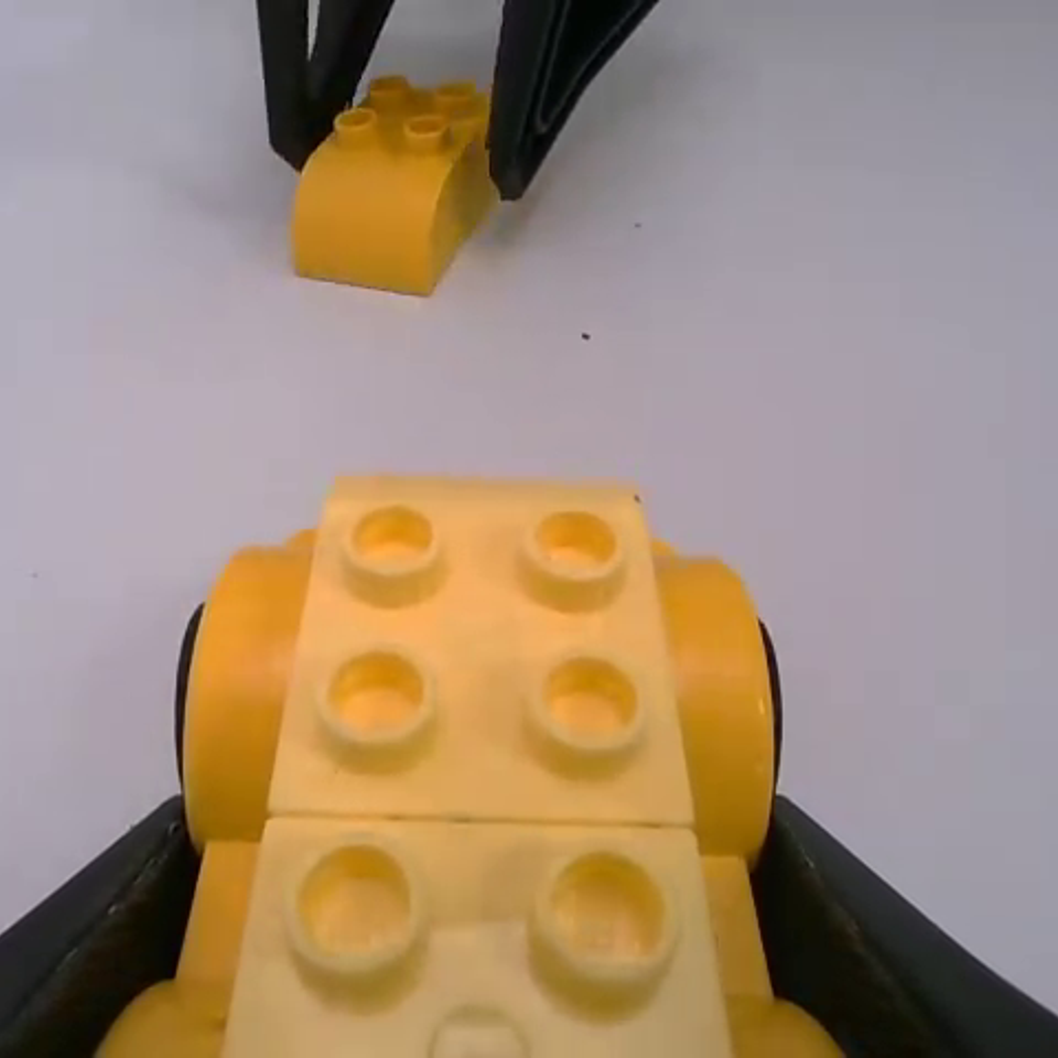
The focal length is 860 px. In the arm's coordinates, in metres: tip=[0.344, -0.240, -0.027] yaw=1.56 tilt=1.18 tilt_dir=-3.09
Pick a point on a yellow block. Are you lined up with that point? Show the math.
Yellow block: at (393, 188)
Spot straight below the gripper: (464, 849)
Offset right in the image ≈ -0.011 m
Offset up in the image ≈ 0.129 m
Image right, in the arm's axes = (cos(yaw), sin(yaw)) = (cos(1.56), sin(1.56)) = (0.011, 1.000)
Image up, in the arm's axes = (-sin(yaw), cos(yaw)) = (-1.000, 0.011)
Move = offset right × image right + offset up × image up = -0.011 × (0.011, 1.000) + 0.129 × (-1.000, 0.011) = (-0.129, -0.010) m
Goal = tip + move = (0.344, -0.240) + (-0.129, -0.010) = (0.215, -0.250) m
Distance to move = √((-0.129)² + (-0.010)²) = 0.129 m
Lined up (within 0.02 m)? 0.129 ≥ 0.02, so no
